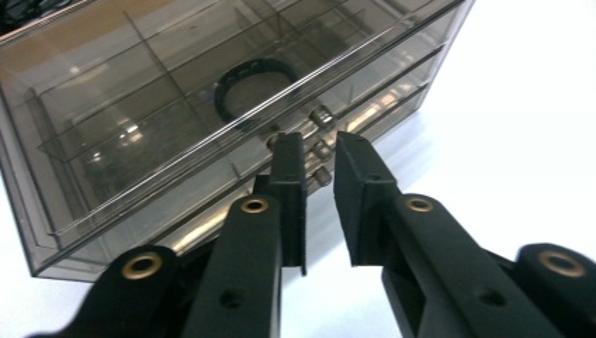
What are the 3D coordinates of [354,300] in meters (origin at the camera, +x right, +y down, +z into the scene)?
(0.037, 0.084, 0.196)

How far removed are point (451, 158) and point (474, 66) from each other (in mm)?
98

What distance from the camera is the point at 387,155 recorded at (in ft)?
0.78

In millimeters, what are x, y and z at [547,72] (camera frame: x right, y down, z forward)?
(216, -84, 262)

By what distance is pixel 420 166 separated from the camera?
0.762 ft

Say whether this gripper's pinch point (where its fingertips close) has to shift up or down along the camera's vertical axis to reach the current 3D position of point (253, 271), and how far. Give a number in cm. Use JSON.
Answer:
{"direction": "down", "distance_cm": 1.7}

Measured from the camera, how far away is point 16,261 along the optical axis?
0.725ft

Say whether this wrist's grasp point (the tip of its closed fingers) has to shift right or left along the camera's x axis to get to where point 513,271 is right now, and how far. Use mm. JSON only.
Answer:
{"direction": "right", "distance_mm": 36}

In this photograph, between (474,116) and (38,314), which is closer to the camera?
(38,314)

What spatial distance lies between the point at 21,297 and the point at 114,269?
22.6cm

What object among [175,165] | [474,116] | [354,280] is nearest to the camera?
[175,165]

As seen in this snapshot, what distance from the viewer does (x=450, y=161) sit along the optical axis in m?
0.23

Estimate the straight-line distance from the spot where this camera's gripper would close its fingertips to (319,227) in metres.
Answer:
0.11

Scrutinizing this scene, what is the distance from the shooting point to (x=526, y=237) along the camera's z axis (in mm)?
205

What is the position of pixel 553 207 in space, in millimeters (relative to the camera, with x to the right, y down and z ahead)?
(179, 27, 213)

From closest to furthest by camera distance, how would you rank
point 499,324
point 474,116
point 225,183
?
point 499,324, point 225,183, point 474,116

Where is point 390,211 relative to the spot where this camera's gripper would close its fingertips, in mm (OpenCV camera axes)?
(14, 9, -33)

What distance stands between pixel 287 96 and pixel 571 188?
0.22 meters

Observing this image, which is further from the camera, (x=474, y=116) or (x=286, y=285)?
(x=474, y=116)

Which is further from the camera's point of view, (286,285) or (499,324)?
(286,285)

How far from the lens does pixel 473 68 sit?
26.9 cm

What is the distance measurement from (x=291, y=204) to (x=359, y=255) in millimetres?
25

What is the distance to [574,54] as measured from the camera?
0.27 metres

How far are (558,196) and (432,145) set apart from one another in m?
0.09

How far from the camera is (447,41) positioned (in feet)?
0.60

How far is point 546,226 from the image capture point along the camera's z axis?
0.21 m

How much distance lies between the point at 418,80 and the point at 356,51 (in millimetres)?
83
